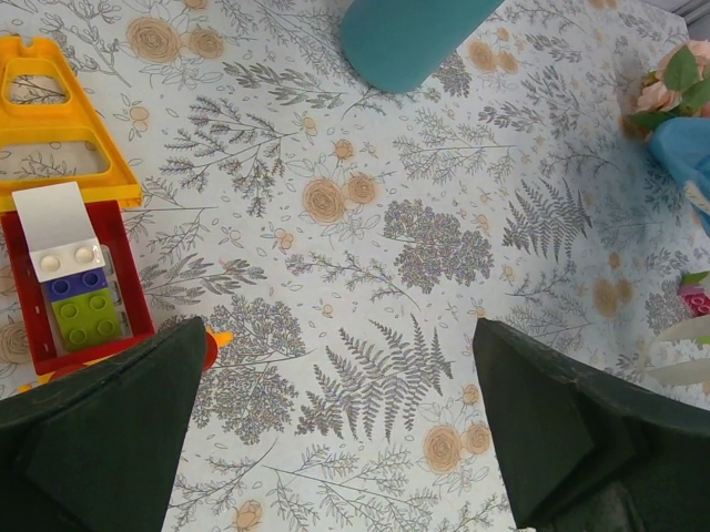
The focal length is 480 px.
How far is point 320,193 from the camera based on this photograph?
0.408 meters

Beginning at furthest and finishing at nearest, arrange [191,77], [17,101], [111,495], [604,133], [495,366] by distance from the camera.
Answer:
[604,133] > [191,77] > [17,101] > [495,366] > [111,495]

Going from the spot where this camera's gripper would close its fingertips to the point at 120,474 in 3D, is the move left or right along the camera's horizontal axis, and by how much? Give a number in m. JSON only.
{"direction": "left", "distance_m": 0.042}

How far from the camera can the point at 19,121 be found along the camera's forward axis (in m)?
0.294

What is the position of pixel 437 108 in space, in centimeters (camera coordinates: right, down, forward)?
(8.6, -16.4, 49.7)

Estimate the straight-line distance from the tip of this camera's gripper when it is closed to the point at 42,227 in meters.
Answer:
0.192

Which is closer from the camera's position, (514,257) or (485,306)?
(485,306)

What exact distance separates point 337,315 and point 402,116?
0.212m

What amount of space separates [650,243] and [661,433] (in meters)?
0.668

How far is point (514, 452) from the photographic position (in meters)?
0.115

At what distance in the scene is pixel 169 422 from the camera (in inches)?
4.68

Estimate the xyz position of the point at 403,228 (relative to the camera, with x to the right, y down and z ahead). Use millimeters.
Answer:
(44, -34, 442)

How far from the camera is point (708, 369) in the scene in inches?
19.60

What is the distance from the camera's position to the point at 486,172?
1.678ft

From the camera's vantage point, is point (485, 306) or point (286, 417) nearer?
point (286, 417)

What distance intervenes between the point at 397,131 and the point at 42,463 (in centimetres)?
43.6

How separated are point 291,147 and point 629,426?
0.369m

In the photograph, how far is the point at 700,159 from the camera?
551 mm

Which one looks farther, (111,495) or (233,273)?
(233,273)

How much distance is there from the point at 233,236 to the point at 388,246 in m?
0.140

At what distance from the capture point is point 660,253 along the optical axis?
0.637 metres

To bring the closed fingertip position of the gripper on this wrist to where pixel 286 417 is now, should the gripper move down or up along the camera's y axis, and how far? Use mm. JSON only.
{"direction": "down", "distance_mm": 93}

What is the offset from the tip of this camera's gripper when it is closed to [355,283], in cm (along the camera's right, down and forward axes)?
(0.5, -0.6, 25.7)

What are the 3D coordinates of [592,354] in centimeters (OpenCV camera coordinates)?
(26.4, 9.8, 53.0)

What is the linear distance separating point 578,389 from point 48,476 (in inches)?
3.56

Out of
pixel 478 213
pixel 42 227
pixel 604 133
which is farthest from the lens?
pixel 604 133

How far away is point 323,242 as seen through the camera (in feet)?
1.312
